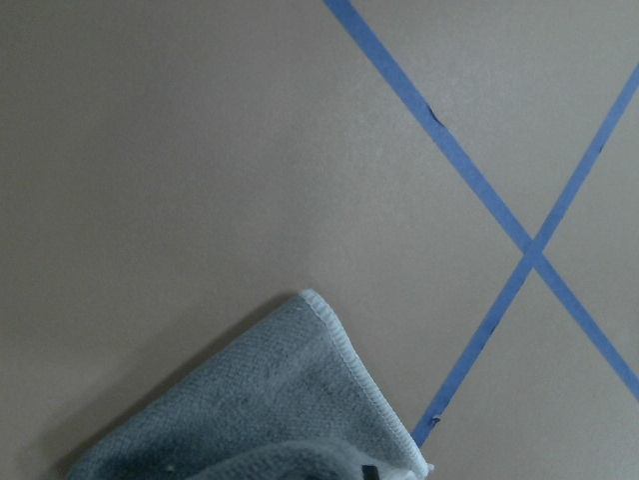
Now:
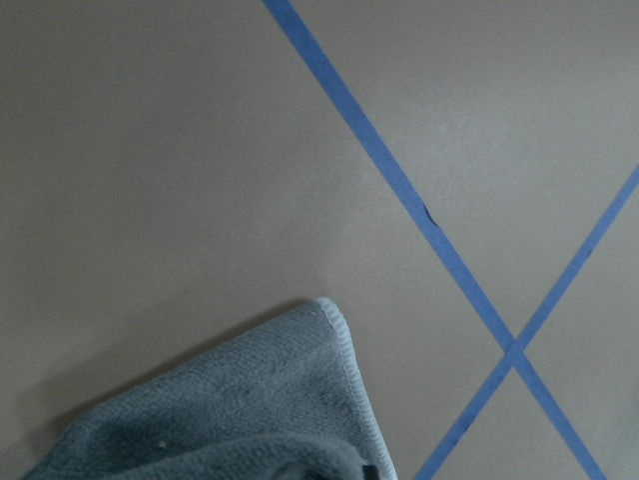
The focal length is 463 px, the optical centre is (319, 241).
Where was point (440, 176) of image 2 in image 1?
[441, 73]
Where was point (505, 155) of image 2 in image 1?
[506, 49]
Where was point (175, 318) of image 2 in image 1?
[186, 230]
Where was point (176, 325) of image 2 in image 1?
[188, 238]
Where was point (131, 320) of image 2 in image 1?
[142, 234]
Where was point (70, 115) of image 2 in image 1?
[53, 24]
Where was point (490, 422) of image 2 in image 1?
[515, 324]
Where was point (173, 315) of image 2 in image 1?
[184, 228]
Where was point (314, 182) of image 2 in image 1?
[311, 85]
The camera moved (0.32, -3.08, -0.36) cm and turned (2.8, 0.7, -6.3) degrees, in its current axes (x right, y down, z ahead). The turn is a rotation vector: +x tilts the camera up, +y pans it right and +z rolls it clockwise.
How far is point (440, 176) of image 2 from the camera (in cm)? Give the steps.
In image 1: (441, 73)
Lens distortion: small
With the camera's turn undone = (441, 73) rotated by (-2.8, -0.7, 6.3) degrees = (449, 112)
Shift in y = 112 - 176 = -64 px
Pixels from centre = 112 - 241 = -129 px
Depth = (focal length * move down - pixels from centre * move ahead) / shift = (463 * (-3.08) - (-129) * (-0.36)) / (-64) = (-1426.04 - 46.44) / (-64) = -1472.48 / (-64) = 23.0 cm
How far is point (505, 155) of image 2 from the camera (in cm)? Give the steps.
In image 1: (506, 49)
Lens distortion: small
With the camera's turn undone = (506, 49) rotated by (-2.8, -0.7, 6.3) degrees = (514, 97)
Shift in y = 97 - 155 = -58 px
Pixels from centre = 97 - 241 = -144 px
Depth = (focal length * move down - pixels from centre * move ahead) / shift = (463 * (-3.08) - (-144) * (-0.36)) / (-58) = (-1426.04 - 51.84) / (-58) = -1477.88 / (-58) = 25.5 cm
